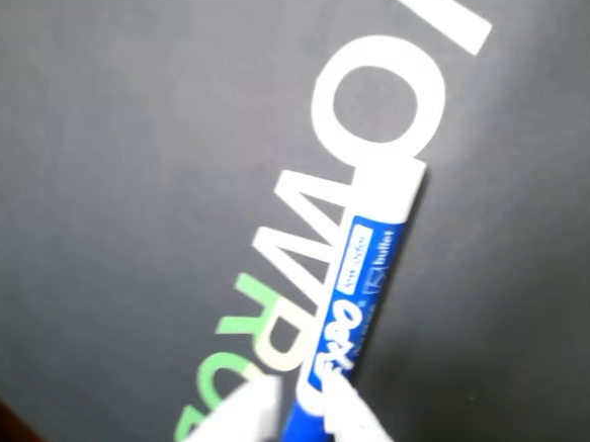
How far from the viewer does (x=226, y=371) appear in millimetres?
160

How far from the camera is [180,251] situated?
5.98 inches

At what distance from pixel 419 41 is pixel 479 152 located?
36mm

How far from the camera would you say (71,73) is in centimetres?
15.0

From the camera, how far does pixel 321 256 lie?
12.8 centimetres

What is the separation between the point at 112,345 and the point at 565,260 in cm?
20.0

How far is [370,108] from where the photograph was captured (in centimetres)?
10.9

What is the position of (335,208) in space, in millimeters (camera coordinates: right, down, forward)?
(14, -4, 121)

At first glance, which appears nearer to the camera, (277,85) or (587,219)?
(587,219)

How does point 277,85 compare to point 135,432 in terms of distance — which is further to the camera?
point 135,432

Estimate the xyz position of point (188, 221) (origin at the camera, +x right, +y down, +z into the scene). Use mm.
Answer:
(-44, 0, 147)

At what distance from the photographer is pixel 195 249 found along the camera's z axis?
0.149m

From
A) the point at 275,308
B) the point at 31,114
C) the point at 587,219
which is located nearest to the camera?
the point at 587,219

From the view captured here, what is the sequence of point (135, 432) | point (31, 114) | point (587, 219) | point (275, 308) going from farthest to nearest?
point (135, 432) > point (31, 114) > point (275, 308) > point (587, 219)

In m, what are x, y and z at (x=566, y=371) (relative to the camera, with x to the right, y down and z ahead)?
(0.084, 0.047, 0.106)

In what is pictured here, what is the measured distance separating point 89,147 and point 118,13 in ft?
0.184

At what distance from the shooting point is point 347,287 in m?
0.106

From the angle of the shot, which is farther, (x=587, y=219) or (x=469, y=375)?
(x=469, y=375)

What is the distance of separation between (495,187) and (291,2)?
8.4 cm

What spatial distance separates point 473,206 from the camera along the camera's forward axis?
0.345 feet

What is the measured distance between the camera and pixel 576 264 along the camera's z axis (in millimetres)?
99

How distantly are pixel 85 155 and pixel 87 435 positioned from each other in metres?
0.176

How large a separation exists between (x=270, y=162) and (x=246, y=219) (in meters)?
0.025
